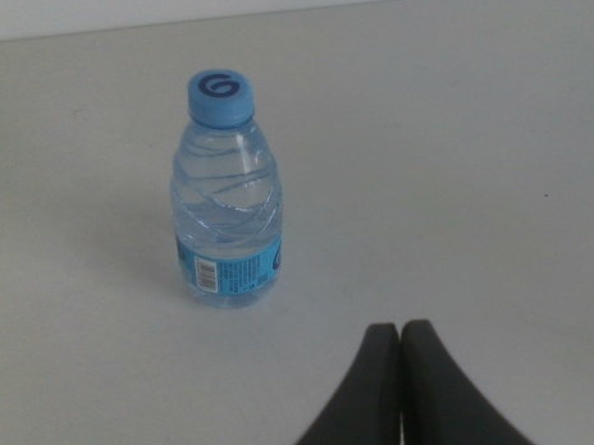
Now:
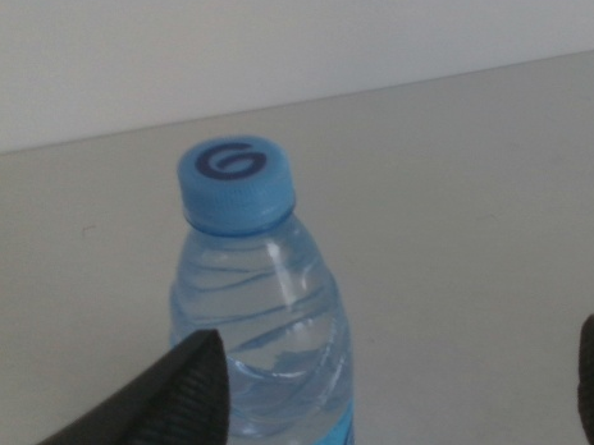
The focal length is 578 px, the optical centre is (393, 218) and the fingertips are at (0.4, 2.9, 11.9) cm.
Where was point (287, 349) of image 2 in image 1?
[244, 196]
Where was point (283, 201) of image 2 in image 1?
[247, 112]
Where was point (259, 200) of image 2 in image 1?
[233, 110]
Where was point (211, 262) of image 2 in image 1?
[202, 142]
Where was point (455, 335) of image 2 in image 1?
[356, 203]
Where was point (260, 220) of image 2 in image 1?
[233, 121]
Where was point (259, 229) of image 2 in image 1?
[232, 126]
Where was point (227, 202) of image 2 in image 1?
[215, 109]
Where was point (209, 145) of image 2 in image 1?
[206, 74]
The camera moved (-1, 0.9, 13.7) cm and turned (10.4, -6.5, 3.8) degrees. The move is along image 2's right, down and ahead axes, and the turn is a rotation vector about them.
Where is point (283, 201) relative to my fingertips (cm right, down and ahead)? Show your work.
Match in image 1: (247, 112)
Lens distortion: small, but there's too little parallax to triangulate reliably
Depth by eye: about 16.0 cm
Right of the camera = (x - centre x) * depth / focal length = (283 - 393) * 16.0 / 578 = -3.0 cm
Down from the camera = (y - centre y) * depth / focal length = (201 - 218) * 16.0 / 578 = -0.5 cm
Offset = (right, down, depth) - fingertips = (-3.0, -0.5, 16.0) - (0.4, 2.9, 11.9) = (-3.4, -3.4, 4.1) cm
Would closing now pinch that exact spot? no
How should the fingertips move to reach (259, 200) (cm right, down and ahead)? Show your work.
Match in image 1: (233, 110)
Lens distortion: small
Corrected for the turn = (233, 110) rotated by (-10.4, 6.5, -3.8) degrees = (301, 226)
Disparity in x = 301 - 259 = 42 px
Pixels from centre = 301 - 393 = -92 px
Depth = (focal length * move right - pixels from centre * move ahead) / disparity = (578 * (-1) - (-92) * 13.7) / 42 = (-578 - (-1260.4)) / 42 = 682.4 / 42 = 16.2 cm
Right of the camera = (x - centre x) * depth / focal length = (259 - 393) * 16.2 / 578 = -3.8 cm
Down from the camera = (y - centre y) * depth / focal length = (200 - 218) * 16.2 / 578 = -0.5 cm
Offset = (right, down, depth) - fingertips = (-3.8, -0.5, 16.2) - (0.4, 2.9, 11.9) = (-4.2, -3.4, 4.3) cm
Would closing now pinch that exact spot? no
